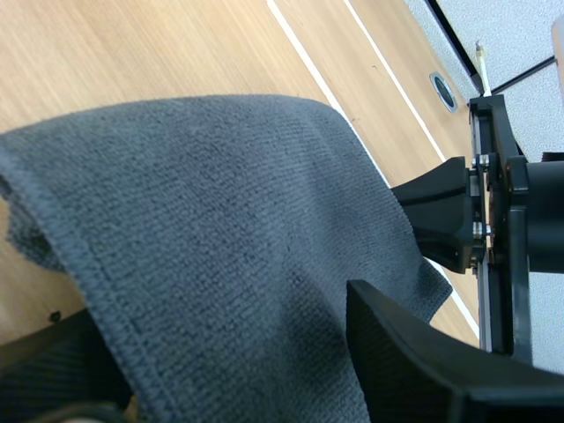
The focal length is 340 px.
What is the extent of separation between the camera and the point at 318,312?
0.123m

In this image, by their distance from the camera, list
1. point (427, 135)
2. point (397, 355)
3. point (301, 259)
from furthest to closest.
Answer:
point (427, 135)
point (301, 259)
point (397, 355)

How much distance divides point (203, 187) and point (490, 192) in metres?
0.149

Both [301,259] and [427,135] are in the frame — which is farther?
[427,135]

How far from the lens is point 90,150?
90 mm

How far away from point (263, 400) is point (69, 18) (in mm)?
163

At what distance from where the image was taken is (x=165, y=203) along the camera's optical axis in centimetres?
9.5

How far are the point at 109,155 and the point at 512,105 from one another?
703 millimetres

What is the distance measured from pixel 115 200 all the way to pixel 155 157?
0.019m

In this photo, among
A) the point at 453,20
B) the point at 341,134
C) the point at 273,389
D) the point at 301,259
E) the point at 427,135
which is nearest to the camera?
the point at 273,389

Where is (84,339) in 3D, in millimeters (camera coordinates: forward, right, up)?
(79, -48, -31)

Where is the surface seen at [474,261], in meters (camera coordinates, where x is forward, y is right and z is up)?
(0.177, 0.097, -0.027)

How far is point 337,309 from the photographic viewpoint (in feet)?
0.429

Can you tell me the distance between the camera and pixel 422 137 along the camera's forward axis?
14.68 inches

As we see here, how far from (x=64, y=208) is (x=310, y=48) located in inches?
9.53

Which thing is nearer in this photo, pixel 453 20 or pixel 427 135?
pixel 427 135

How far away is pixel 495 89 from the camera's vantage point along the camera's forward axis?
0.609 metres

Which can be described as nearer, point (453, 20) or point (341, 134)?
point (341, 134)

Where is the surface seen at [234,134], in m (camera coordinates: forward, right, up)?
(0.125, -0.019, 0.027)

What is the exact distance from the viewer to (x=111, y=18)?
15.5 centimetres

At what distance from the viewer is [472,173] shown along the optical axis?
0.183 m

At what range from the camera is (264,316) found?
0.103 meters

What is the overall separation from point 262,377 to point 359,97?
0.855 ft
